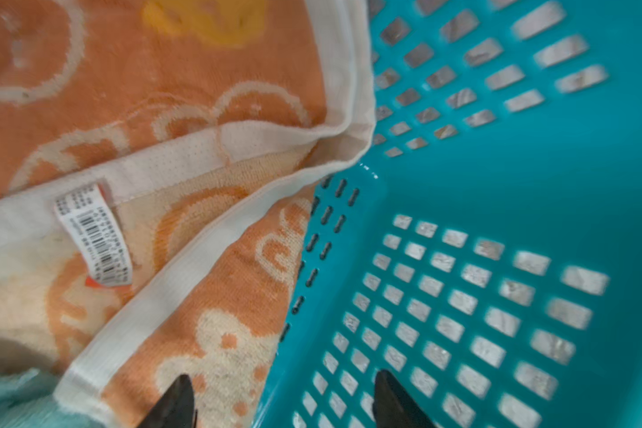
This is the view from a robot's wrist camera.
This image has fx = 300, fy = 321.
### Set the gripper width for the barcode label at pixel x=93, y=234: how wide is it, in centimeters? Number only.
1.5

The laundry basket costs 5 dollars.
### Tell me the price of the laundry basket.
5 dollars

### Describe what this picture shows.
An orange and cream patterned towel with pale edging hangs over the side of a teal plastic basket with rows of holes, with dark gripper tips at the bottom edge.

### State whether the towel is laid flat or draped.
Draped, with folds

